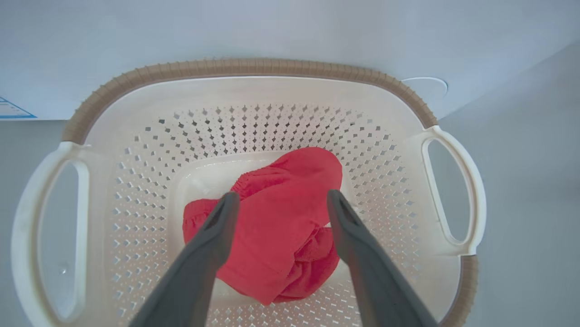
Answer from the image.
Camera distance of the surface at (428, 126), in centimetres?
17.8cm

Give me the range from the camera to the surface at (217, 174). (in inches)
10.9in

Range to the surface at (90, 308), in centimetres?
15.0cm

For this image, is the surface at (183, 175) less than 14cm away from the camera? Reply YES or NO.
NO

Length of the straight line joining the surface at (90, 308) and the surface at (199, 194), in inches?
5.4in

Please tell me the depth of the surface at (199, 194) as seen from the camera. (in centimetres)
26.2cm

